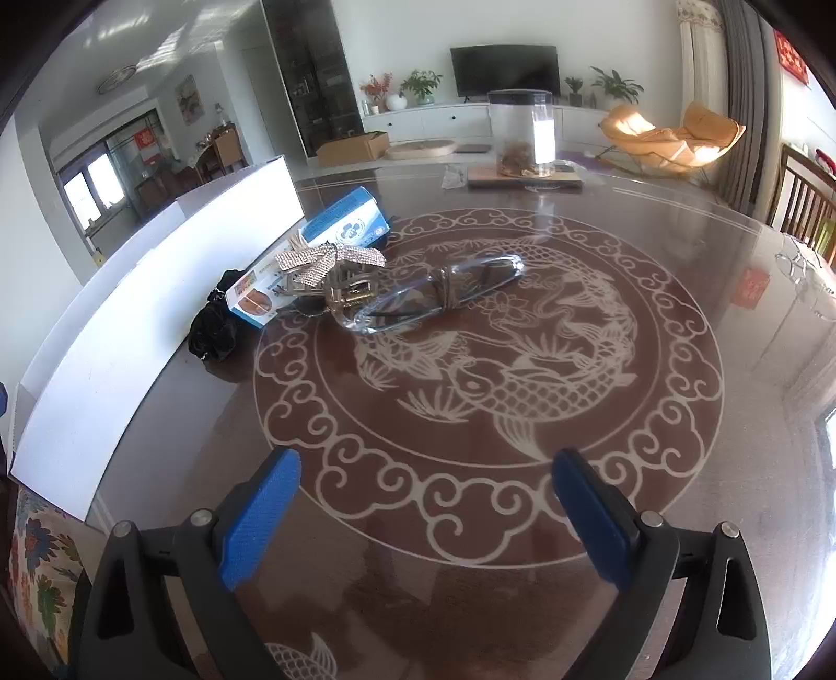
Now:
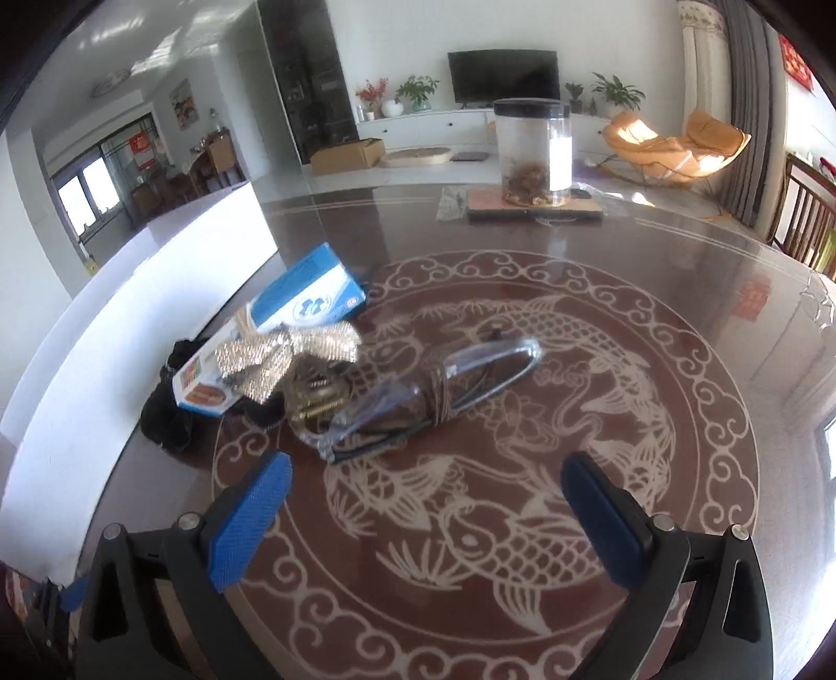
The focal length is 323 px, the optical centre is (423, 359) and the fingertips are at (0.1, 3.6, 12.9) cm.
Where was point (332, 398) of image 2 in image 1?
[364, 292]
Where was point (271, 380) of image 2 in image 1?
[320, 273]
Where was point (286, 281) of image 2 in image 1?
[330, 211]
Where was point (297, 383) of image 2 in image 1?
[337, 283]
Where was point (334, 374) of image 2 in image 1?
[368, 272]
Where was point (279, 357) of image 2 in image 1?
[326, 259]
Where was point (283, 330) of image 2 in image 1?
[329, 244]
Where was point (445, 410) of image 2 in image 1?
[451, 299]
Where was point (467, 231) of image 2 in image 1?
[468, 197]
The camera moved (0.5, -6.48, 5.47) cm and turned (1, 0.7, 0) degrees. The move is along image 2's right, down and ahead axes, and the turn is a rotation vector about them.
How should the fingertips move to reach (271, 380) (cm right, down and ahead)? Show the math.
In image 1: (320, 273)
Lens distortion: too large to triangulate
Depth by eye ≈ 14.8 cm
Right of the camera ≈ -7.6 cm
Down from the camera ≈ 1.0 cm
Offset = (right, down, depth) − fingertips = (-7.6, 1.0, 14.8) − (0.1, 3.6, 12.9) = (-7.7, -2.6, 1.9) cm
Between the fingers? no
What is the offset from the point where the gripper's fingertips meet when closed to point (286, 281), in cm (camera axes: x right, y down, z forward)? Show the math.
In image 1: (330, 211)
Lens distortion: too large to triangulate
Depth by eye ≈ 16.5 cm
Right of the camera ≈ -7.7 cm
Down from the camera ≈ -4.3 cm
Offset = (right, down, depth) − fingertips = (-7.7, -4.3, 16.5) − (0.1, 3.6, 12.9) = (-7.8, -7.9, 3.6) cm
Between the fingers? no
